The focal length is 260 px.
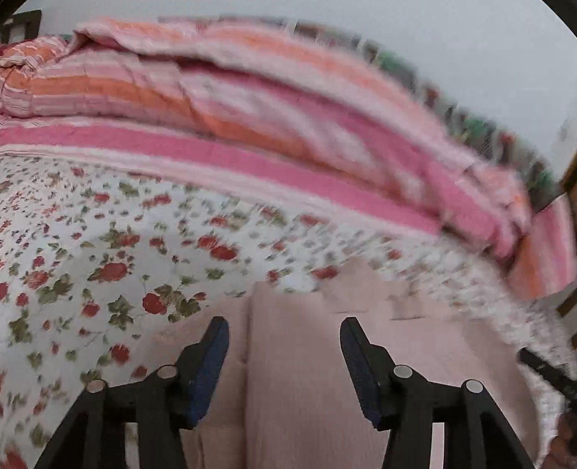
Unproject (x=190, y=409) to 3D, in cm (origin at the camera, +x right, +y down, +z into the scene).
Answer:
(-2.9, 5.1, 5.8)

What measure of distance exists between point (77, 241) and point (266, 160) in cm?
27.8

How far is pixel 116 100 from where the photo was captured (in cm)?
28.8

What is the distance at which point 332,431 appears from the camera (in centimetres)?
11.7

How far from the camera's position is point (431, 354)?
0.651 feet

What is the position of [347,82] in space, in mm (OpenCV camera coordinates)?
(88, -229, 327)

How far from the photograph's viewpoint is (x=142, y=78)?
277mm

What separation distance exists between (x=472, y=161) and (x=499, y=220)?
0.513 ft

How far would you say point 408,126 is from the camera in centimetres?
35.5

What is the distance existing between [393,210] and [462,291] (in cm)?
18.3

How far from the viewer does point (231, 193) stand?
12.18 inches

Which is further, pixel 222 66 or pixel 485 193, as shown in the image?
pixel 485 193

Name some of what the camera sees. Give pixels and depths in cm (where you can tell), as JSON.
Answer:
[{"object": "floral bedsheet", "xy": [81, 260], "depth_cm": 15.9}, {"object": "pale pink ribbed knit garment", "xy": [301, 384]}]

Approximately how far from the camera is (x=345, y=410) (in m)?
0.13

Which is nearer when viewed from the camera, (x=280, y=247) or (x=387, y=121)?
(x=280, y=247)

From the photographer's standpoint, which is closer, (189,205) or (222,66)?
(189,205)

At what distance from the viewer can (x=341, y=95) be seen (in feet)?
1.06

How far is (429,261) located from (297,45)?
407mm
